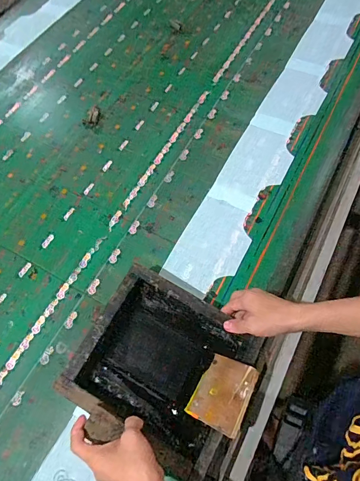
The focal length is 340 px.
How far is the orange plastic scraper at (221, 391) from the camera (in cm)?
53.4
